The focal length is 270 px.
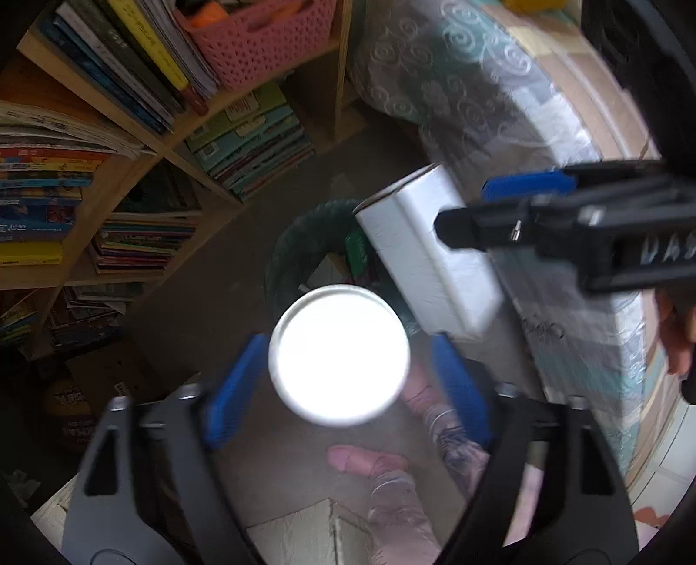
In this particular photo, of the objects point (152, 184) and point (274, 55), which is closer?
point (274, 55)

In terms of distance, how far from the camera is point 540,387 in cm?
66.4

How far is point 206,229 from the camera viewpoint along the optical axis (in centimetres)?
59.8

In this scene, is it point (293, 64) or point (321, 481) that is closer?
point (293, 64)

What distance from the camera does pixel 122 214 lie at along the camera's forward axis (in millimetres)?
354

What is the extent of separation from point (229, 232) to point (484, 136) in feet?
1.906

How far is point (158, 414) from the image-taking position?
0.202ft

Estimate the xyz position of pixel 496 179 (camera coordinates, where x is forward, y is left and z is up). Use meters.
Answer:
(0.136, -0.089, 0.056)

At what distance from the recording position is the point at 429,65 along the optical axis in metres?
0.300

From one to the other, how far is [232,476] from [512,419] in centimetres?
89.3

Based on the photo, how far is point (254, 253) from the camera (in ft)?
2.023

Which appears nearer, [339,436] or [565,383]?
[565,383]

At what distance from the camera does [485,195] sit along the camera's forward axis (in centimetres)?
14.4

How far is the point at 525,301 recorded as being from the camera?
49.2 cm

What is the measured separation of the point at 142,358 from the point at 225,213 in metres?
0.482

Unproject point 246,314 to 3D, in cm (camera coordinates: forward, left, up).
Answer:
(61.4, 24.7, -9.9)

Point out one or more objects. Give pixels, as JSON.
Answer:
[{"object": "white paper cup", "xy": [339, 354]}, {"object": "green bin", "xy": [296, 247]}]

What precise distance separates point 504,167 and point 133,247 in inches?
26.75
